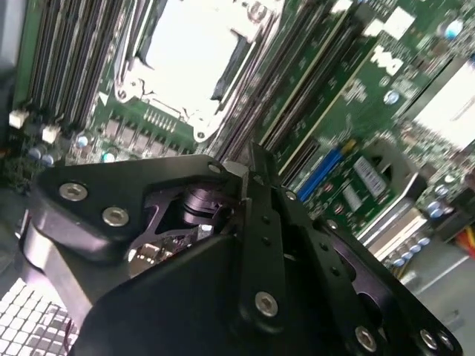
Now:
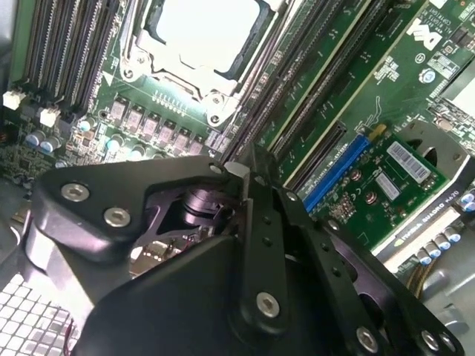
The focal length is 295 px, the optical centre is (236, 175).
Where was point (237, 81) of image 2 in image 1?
[219, 102]
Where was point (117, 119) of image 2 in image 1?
[112, 134]
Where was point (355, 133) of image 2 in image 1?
[328, 147]
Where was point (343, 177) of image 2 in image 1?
[318, 187]
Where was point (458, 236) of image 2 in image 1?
[427, 240]
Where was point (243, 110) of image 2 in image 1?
[226, 127]
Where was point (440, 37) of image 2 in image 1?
[401, 63]
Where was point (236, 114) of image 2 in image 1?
[220, 130]
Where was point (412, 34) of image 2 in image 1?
[375, 61]
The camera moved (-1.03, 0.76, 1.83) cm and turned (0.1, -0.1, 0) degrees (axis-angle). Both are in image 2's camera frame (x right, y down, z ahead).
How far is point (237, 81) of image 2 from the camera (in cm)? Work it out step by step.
Match in image 1: (219, 102)
Lens distortion: small
With the camera's turn undone = (219, 102) rotated by (-0.1, 0.1, 0) degrees = (220, 103)
Shift in y = 103 - 81 = 22 px
Pixels from centre = 103 - 175 = -72 px
Depth = (focal length * move down - pixels from centre * move ahead) / shift = (295 * 0.76 - (-72) * 1.83) / 22 = (224.2 - (-131.76)) / 22 = 355.96 / 22 = 16.2 cm
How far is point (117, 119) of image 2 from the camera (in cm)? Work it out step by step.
Match in image 1: (112, 134)
Lens distortion: small
With the camera's turn undone = (112, 134) rotated by (-0.1, 0.1, 0) degrees = (113, 135)
Shift in y = 135 - 119 = 16 px
Pixels from centre = 135 - 175 = -40 px
Depth = (focal length * move down - pixels from centre * move ahead) / shift = (295 * 0.76 - (-40) * 1.83) / 16 = (224.2 - (-73.2)) / 16 = 297.4 / 16 = 18.6 cm
